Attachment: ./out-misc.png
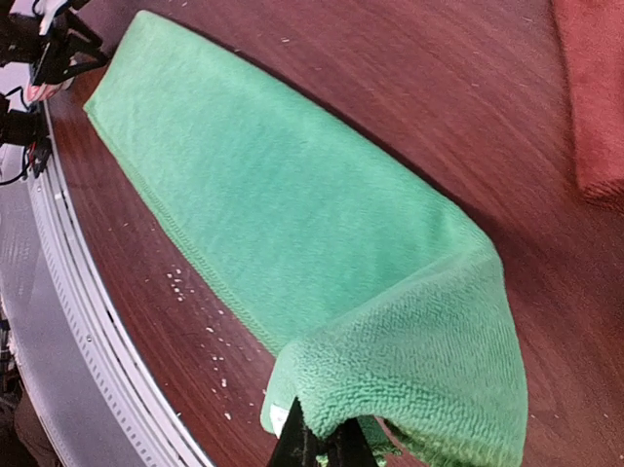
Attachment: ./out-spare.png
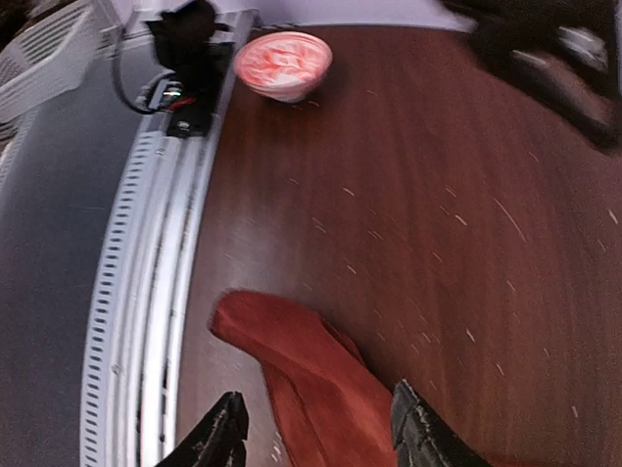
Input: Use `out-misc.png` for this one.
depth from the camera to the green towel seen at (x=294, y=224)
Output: 22 cm
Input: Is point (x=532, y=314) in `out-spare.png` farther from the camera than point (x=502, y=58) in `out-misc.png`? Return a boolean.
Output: true
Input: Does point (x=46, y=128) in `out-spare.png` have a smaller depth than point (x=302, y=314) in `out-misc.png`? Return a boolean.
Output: false
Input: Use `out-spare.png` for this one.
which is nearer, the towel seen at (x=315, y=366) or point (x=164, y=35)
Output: the towel seen at (x=315, y=366)
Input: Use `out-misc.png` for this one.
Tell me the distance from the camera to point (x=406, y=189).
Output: 19 cm
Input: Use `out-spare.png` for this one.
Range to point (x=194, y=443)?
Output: 6 cm
